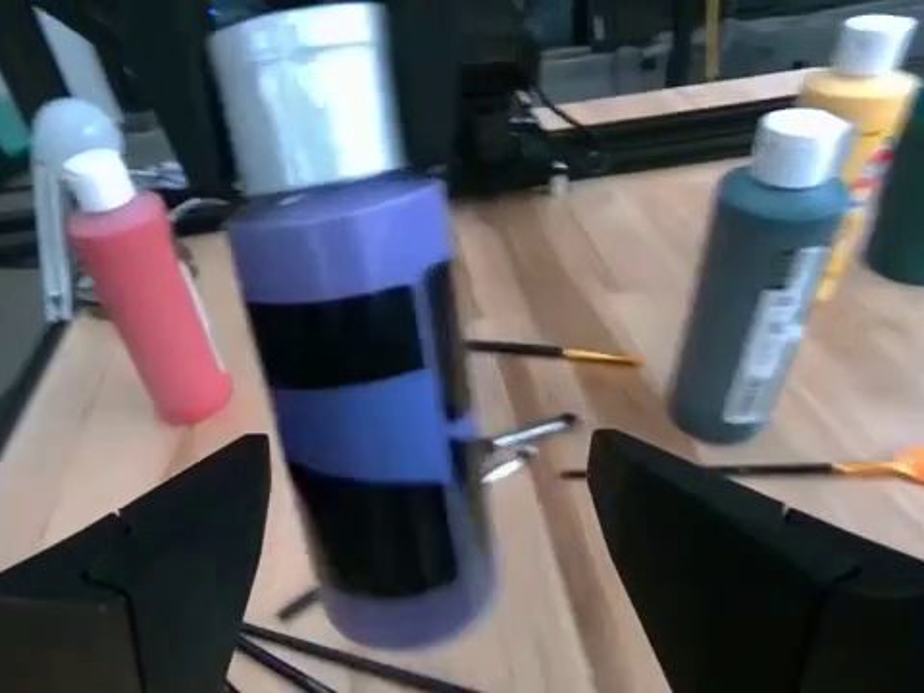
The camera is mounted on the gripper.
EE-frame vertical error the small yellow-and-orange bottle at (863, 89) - 7 cm up
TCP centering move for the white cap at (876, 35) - 24 cm right, then 9 cm up
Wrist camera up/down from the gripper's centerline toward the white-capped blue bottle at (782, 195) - up
